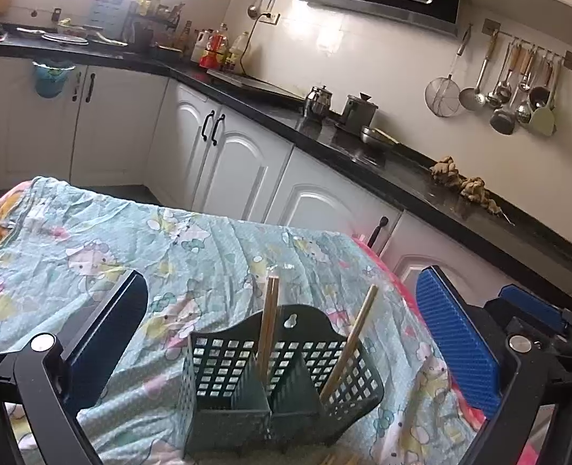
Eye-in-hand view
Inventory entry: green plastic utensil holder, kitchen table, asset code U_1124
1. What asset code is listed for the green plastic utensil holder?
The asset code listed for the holder is U_1124.
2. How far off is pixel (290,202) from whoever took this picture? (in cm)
101.9 cm
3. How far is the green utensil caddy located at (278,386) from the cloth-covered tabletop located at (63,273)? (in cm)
32.1 cm
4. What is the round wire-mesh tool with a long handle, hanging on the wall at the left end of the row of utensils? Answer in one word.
Strainer
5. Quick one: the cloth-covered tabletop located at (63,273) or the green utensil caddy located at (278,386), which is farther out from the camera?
the cloth-covered tabletop
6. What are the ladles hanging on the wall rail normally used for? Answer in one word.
Serving
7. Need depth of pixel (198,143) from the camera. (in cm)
128.2 cm
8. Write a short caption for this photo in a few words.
Green utensil holder on a kitchen table
